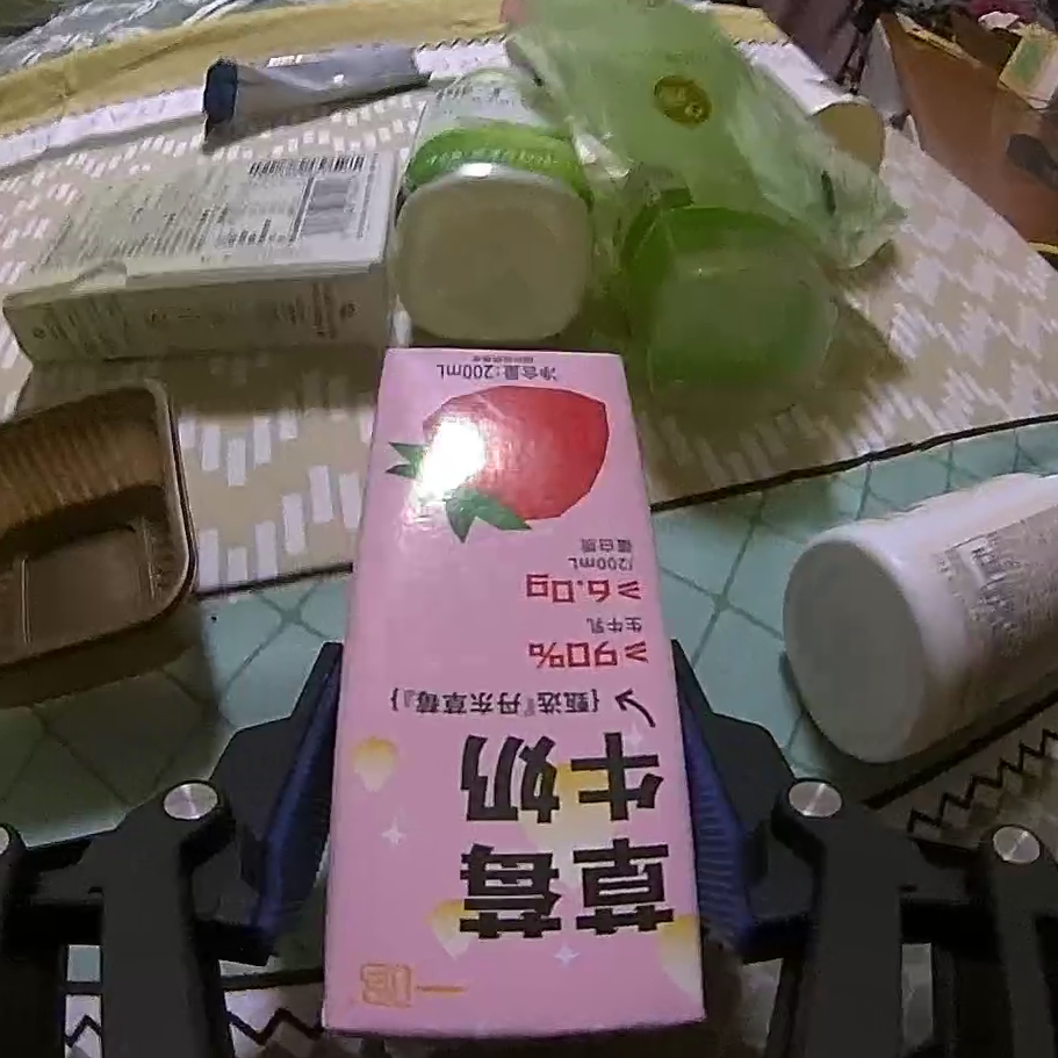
What's the pink strawberry milk carton seen at (510, 656)'s width? Reply in plain English. -> Probably around 4.8 cm.
Which one is farther, camera-wise: the grey tube seen at (312, 87) or the long white box seen at (208, 261)? Reply in plain English. -> That would be the grey tube.
I'm trying to tell which is farther from the camera, the brown plastic tray seen at (51, 540) or the paper cup seen at (847, 122). Reply in plain English. -> Looks like the paper cup.
Which of the white jar seen at (951, 610) or the green cup seen at (731, 308) is the shorter distance from the camera? Reply in plain English. -> Pretty sure it's the white jar.
What's the range from the camera to the pink strawberry milk carton seen at (510, 656)? Reply in plain English. -> Its depth is about 10.0 cm.
What is the direct line distance between the grey tube seen at (312, 87) and the paper cup seen at (847, 122)? Reply in plain English. -> Around 25.1 cm, point to point.
